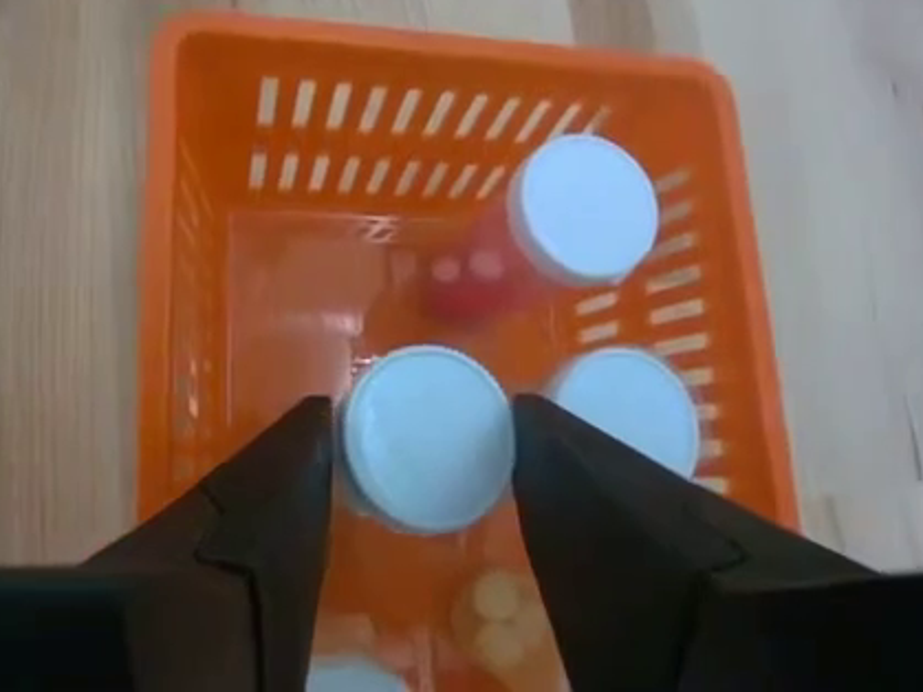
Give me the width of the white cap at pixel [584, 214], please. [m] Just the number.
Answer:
0.026
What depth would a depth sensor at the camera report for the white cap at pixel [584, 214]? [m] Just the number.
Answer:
0.122
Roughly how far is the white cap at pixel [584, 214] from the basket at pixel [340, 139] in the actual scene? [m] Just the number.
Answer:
0.056
